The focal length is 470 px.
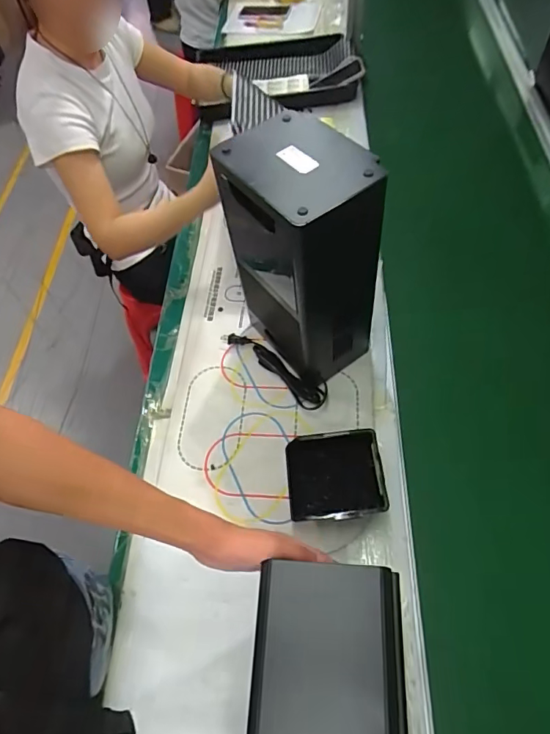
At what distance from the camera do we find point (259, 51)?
53.64 inches

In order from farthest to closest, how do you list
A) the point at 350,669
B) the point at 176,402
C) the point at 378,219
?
the point at 176,402 → the point at 378,219 → the point at 350,669

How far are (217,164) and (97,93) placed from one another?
1.625 ft

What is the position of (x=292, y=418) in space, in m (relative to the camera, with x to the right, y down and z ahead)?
(0.028, 0.085, 0.778)

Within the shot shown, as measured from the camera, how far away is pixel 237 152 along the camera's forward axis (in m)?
0.586

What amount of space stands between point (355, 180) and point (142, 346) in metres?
1.077

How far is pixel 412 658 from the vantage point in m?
0.589

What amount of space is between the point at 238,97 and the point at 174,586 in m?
1.006

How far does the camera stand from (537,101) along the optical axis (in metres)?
1.301

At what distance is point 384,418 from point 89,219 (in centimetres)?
65.8

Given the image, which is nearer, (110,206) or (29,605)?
(29,605)

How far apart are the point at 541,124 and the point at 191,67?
3.241 ft

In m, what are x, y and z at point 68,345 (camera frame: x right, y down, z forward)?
(-0.891, -0.093, 2.033)

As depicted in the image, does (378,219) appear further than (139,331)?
No

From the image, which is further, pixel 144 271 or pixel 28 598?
pixel 144 271

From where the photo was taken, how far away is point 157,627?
2.080 feet

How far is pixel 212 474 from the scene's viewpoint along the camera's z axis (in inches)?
29.72

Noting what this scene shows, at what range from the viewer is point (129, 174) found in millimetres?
1143

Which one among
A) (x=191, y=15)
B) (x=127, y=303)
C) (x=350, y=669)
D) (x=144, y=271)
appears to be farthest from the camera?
(x=191, y=15)

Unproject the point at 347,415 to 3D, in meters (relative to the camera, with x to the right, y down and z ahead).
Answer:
(0.118, 0.080, 0.769)

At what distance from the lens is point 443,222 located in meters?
1.749

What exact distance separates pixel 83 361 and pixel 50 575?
1.692m

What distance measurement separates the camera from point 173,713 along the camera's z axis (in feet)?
1.904
